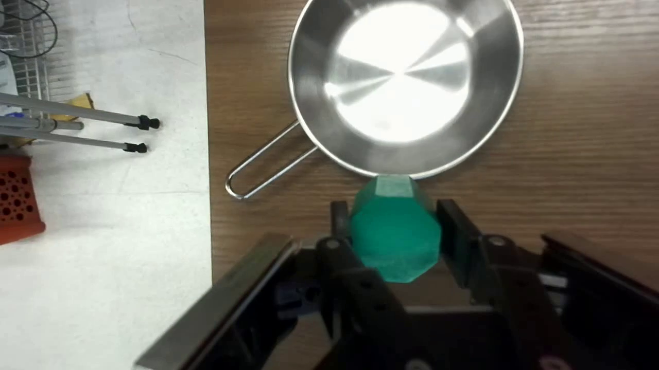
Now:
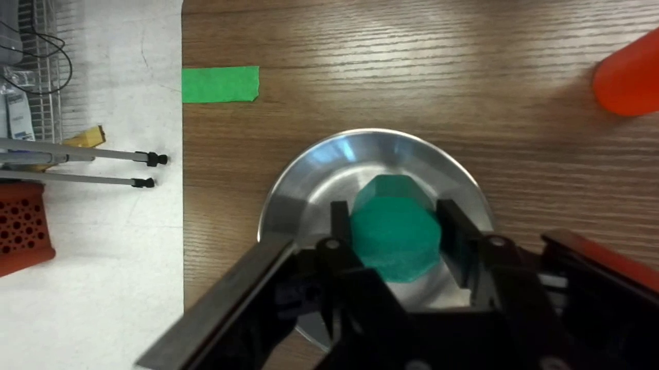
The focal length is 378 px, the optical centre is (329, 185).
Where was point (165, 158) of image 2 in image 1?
[156, 122]
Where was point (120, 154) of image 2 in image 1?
[111, 118]
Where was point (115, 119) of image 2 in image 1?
[103, 86]
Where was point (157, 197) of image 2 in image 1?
[150, 162]
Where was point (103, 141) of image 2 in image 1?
[91, 108]
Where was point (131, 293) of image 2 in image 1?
[126, 262]
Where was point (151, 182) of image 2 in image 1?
[143, 147]
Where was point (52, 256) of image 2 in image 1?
[42, 229]
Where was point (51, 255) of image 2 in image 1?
[41, 228]
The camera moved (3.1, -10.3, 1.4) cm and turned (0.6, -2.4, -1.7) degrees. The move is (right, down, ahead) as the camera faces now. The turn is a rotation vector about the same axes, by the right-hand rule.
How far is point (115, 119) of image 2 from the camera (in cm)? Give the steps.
Same point in image 1: (103, 86)
Lens distortion: small
Corrected for the turn = (103, 86) rotated by (-0.6, 2.4, 1.7) degrees = (127, 86)
Shift in y = 86 - 119 = -33 px
Pixels from centre = 86 - 185 = -99 px
Depth = (focal length * move down - pixels from centre * move ahead) / shift = (378 * (-10.3) - (-99) * 1.4) / (-33) = (-3893.4 - (-138.6)) / (-33) = -3754.8 / (-33) = 113.8 cm
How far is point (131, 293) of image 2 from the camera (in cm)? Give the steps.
Same point in image 1: (126, 262)
Lens distortion: small
Corrected for the turn = (126, 262) rotated by (-0.6, 2.4, 1.7) degrees = (143, 259)
Shift in y = 259 - 293 = -34 px
Pixels from centre = 259 - 185 = 74 px
Depth = (focal length * move down - pixels from centre * move ahead) / shift = (378 * (-10.3) - 74 * 1.4) / (-34) = (-3893.4 - 103.6) / (-34) = -3997 / (-34) = 117.6 cm
